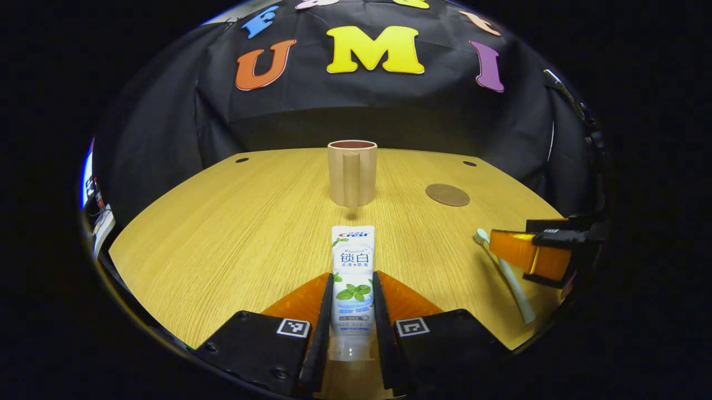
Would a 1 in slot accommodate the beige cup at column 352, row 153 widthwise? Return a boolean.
False
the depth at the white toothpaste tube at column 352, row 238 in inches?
About 6.1 in.
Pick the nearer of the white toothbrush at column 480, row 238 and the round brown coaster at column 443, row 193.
The white toothbrush, by the look of it.
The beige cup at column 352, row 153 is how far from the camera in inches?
Estimated at 7.9 in.
